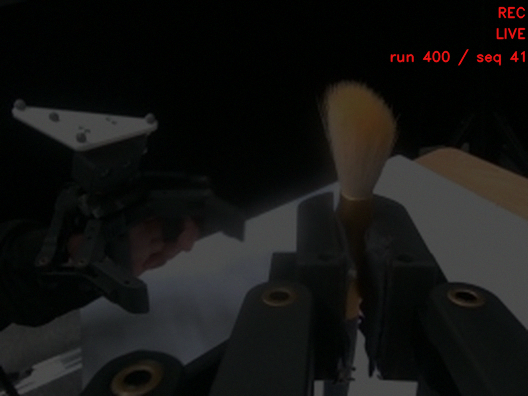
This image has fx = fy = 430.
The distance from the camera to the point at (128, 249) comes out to 356 mm.
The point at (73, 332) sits 1476 mm from the camera.
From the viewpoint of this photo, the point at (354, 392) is 342 mm away.
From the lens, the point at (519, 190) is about 538 mm away.
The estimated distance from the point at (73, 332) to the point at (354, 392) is 1368 mm.
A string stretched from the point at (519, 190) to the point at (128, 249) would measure 487 mm.
